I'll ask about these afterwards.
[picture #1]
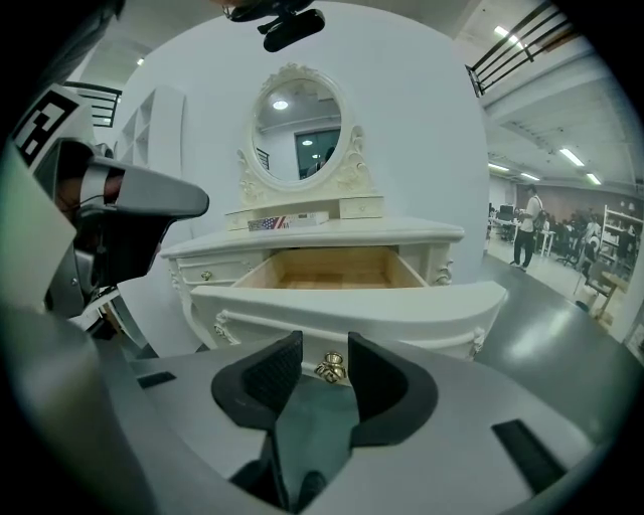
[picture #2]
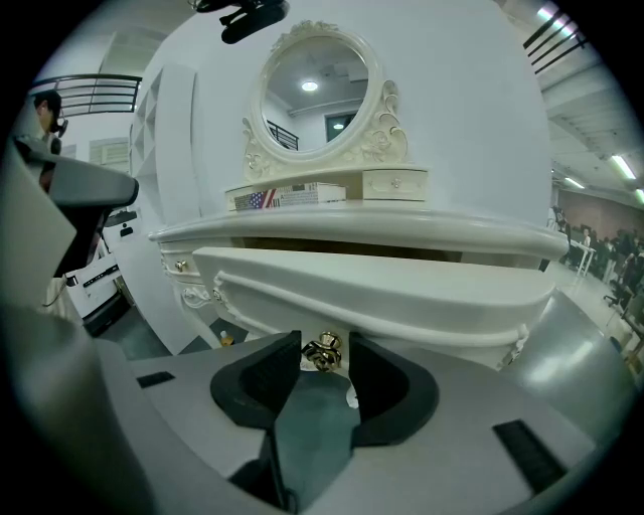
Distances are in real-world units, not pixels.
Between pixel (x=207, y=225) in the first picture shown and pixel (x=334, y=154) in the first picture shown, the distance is 0.873 m.
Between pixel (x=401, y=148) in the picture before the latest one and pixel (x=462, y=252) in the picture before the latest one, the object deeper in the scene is pixel (x=462, y=252) in the picture before the latest one.
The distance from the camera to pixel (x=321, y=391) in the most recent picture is 0.530 m.
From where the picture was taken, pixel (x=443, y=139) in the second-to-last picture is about 0.511 m away.
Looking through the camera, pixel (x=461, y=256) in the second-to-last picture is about 0.669 m away.
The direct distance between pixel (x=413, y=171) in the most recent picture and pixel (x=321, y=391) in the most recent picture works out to 0.849 m.
